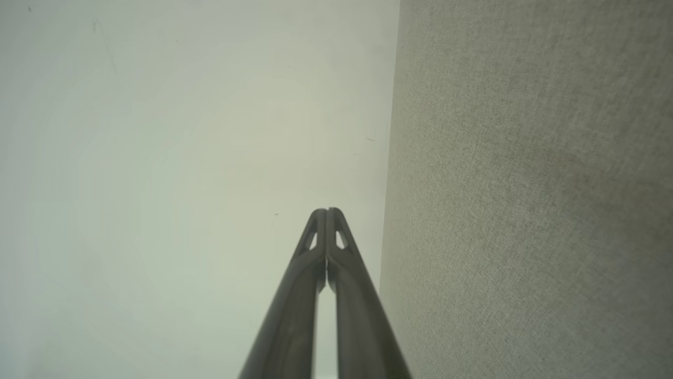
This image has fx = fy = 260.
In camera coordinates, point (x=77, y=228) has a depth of 0.452 m.
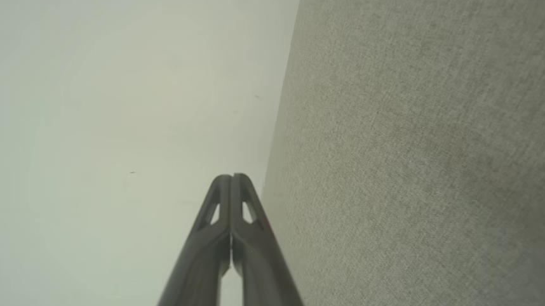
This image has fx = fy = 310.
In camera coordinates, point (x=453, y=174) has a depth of 0.156 m.
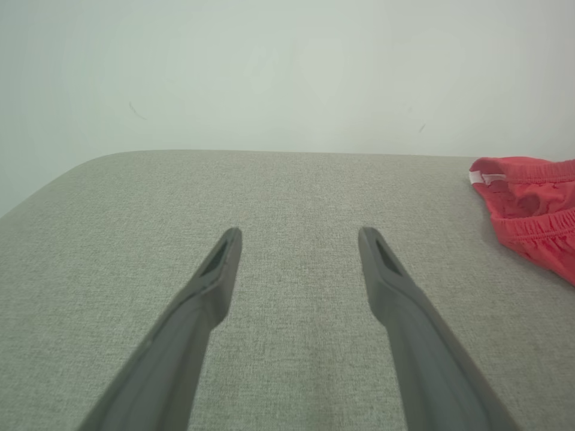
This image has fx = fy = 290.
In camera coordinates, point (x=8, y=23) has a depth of 0.531 m.
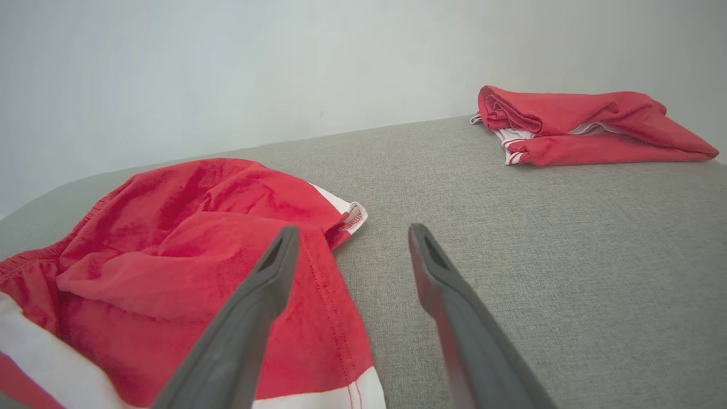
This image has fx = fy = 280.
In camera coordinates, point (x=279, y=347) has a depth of 0.145 m.
